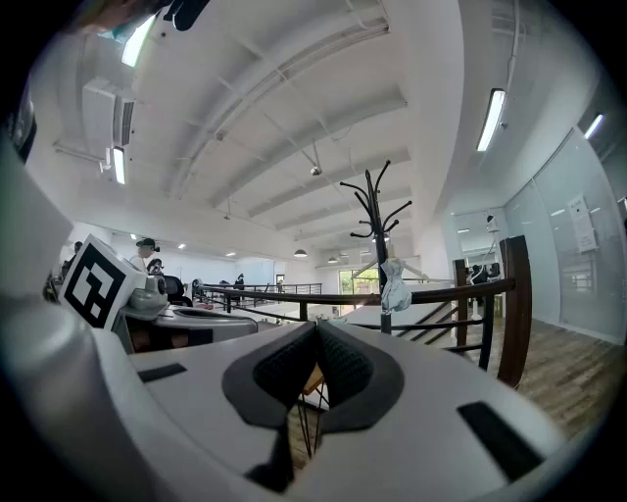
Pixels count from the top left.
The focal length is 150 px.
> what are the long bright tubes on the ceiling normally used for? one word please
lighting
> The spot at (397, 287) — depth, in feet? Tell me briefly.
Maybe 1.8 feet.
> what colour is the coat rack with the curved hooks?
black
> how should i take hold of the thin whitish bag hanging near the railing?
pinch it gently near the top
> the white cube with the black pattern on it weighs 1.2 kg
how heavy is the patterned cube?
1.2 kg
